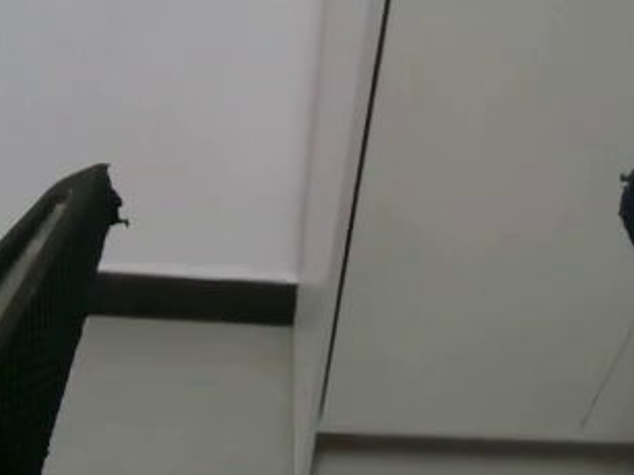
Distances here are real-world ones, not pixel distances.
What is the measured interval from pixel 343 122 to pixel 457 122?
0.252 feet

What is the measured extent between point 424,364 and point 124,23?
0.45 metres

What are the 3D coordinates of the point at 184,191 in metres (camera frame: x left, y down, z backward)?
(0.159, -0.056, -0.801)

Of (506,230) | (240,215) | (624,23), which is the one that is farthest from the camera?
(240,215)

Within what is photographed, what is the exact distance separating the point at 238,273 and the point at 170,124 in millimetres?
224

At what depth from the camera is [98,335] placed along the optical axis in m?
0.85

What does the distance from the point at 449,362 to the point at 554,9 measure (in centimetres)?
31.0

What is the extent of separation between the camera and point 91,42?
69.3 cm

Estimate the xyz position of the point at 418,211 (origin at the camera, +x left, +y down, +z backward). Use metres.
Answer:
(-0.073, -0.019, -0.485)

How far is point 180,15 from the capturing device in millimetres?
681

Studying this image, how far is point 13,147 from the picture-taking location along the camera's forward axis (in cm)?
75.7

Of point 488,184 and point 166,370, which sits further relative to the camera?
point 166,370

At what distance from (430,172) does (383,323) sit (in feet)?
0.48

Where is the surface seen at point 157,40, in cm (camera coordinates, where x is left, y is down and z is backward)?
(16.7, -20.7, -69.4)

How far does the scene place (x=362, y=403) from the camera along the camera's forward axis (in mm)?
612

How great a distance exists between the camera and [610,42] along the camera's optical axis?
1.371ft

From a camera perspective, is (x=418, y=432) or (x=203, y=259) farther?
(x=203, y=259)

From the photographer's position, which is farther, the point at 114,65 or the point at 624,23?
the point at 114,65

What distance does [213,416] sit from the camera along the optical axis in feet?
2.60

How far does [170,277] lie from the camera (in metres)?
0.86

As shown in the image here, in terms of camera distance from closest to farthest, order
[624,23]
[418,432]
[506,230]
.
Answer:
1. [624,23]
2. [506,230]
3. [418,432]

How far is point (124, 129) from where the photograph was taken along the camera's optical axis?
75.1 cm

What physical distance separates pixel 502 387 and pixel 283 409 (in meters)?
0.29
